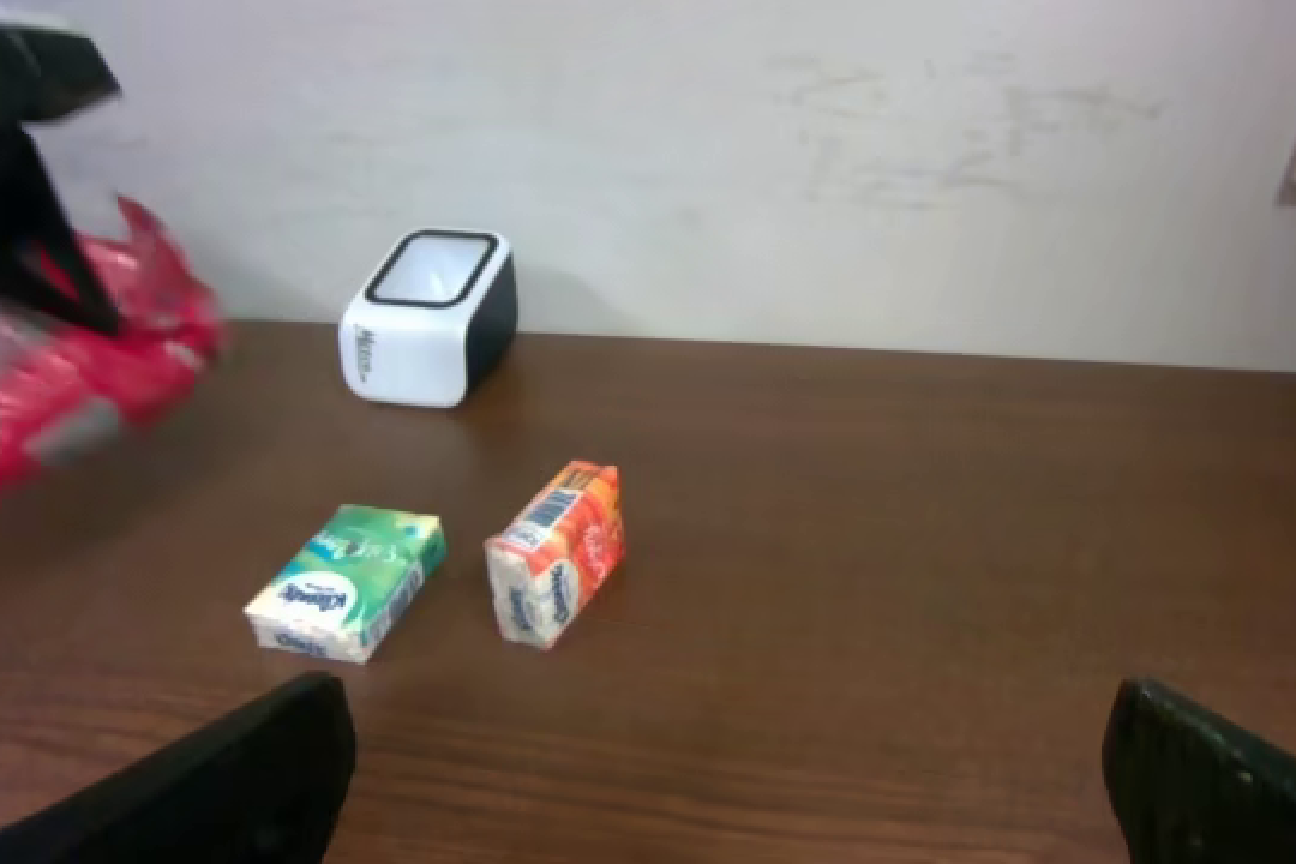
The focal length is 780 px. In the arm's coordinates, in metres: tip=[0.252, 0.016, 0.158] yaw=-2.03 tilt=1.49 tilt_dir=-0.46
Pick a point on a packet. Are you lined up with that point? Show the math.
Packet: pixel (73, 361)
Where the gripper would land if lowered vertically: below the image
Offset right in the image ≈ -0.254 m
Offset up in the image ≈ 0.206 m
Image right, in the arm's axes = (cos(yaw), sin(yaw)) = (cos(-2.03), sin(-2.03)) = (-0.443, -0.896)
Image up, in the arm's axes = (-sin(yaw), cos(yaw)) = (0.896, -0.443)
Move = offset right × image right + offset up × image up = -0.254 × (-0.443, -0.896) + 0.206 × (0.896, -0.443) = (0.297, 0.136) m
New position = tip + move = (0.252, 0.016) + (0.297, 0.136) = (0.549, 0.152) m
Distance to move = √(0.297² + 0.136²) = 0.327 m
Lined up (within 0.02 m)? 0.327 ≥ 0.02, so no
